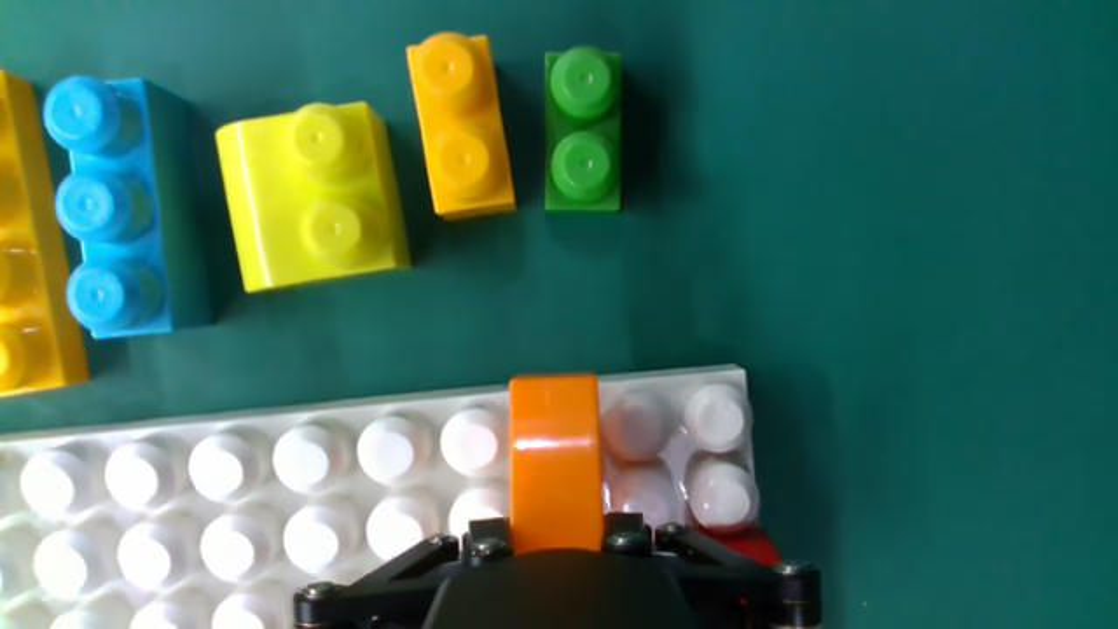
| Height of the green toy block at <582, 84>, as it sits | 4 centimetres |
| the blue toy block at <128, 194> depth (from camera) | 28 centimetres |
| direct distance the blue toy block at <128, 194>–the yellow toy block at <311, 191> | 6 centimetres |
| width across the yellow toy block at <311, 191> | 6 centimetres |
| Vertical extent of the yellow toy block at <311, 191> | 6 centimetres |
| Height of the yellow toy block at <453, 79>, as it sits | 6 centimetres |
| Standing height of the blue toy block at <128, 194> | 6 centimetres |
